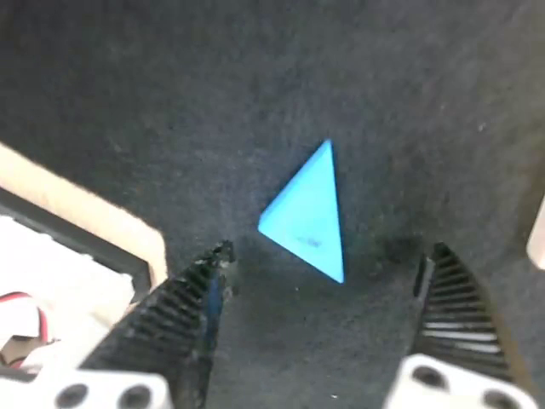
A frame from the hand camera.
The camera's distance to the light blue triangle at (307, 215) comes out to 5 in.
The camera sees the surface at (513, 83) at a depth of 4 in.
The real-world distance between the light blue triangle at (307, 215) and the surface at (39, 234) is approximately 4 in.
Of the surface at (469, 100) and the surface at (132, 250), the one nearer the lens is the surface at (469, 100).
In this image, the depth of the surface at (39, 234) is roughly 5 in.
